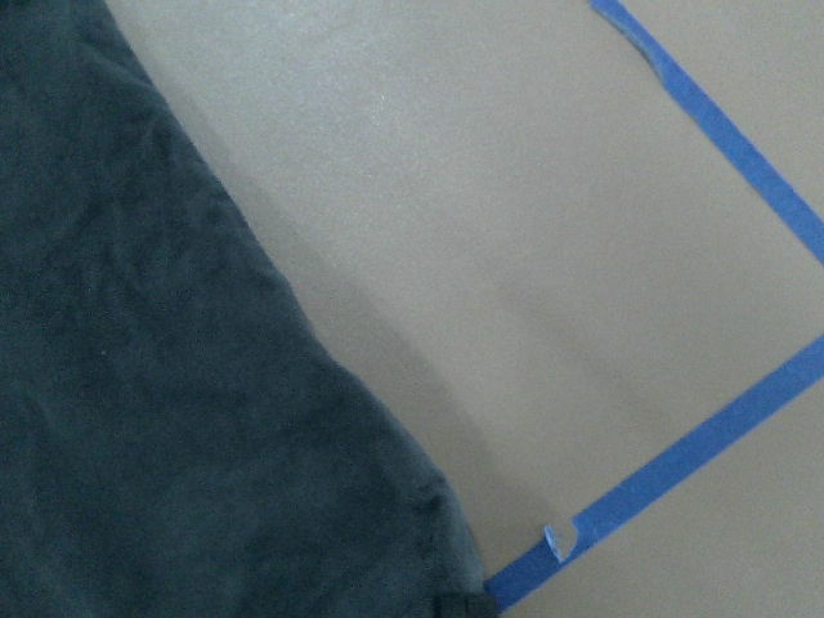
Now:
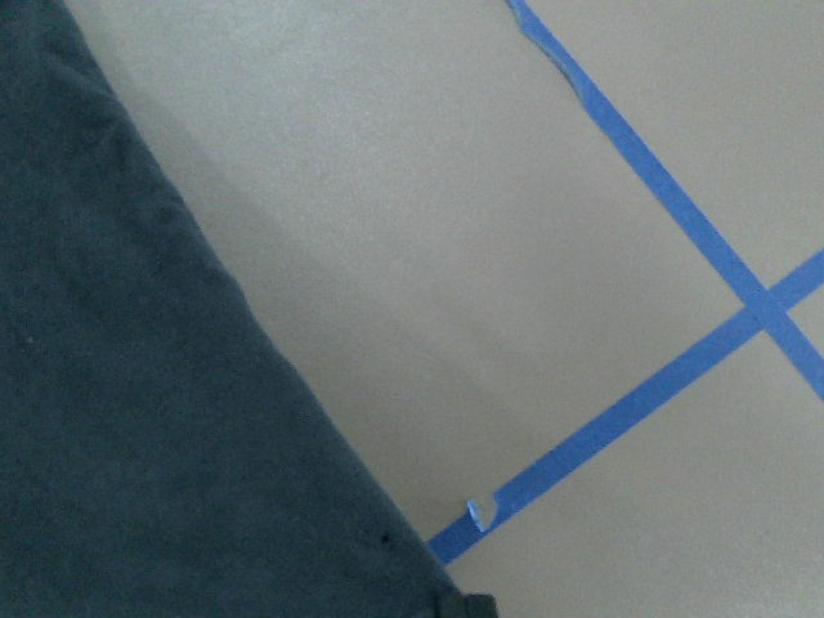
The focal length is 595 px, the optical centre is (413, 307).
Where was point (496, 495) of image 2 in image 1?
[576, 520]
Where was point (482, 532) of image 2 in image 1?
[560, 562]
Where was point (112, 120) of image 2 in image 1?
[153, 113]
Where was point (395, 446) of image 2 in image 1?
[462, 464]
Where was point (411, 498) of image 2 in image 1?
[480, 523]
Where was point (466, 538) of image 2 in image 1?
[543, 569]
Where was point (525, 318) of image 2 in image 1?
[605, 321]
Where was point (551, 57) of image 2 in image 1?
[626, 34]
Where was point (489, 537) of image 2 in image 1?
[569, 568]
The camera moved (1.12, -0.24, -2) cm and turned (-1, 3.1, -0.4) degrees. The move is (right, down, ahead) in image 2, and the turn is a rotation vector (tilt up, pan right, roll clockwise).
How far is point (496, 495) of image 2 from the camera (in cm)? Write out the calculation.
In image 1: (576, 520)
Lens distortion: small
Corrected for the turn = (576, 520) rotated by (1, -3.1, 0.4) degrees = (540, 507)
Shift in x = 540 − 496 = 44 px
Pixels from centre = 540 − 413 = 127 px
Depth = (focal length × move right − pixels from centre × move ahead) / shift = (595 × 1.12 − 127 × (-2)) / 44 = (666.4 − (-254)) / 44 = 920.4 / 44 = 20.9 cm
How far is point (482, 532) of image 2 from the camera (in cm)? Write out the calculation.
In image 1: (560, 562)
Lens distortion: small
Corrected for the turn = (560, 562) rotated by (1, -3.1, 0.4) degrees = (524, 548)
Shift in x = 524 − 482 = 42 px
Pixels from centre = 524 − 413 = 111 px
Depth = (focal length × move right − pixels from centre × move ahead) / shift = (595 × 1.12 − 111 × (-2)) / 42 = (666.4 − (-222)) / 42 = 888.4 / 42 = 21.2 cm
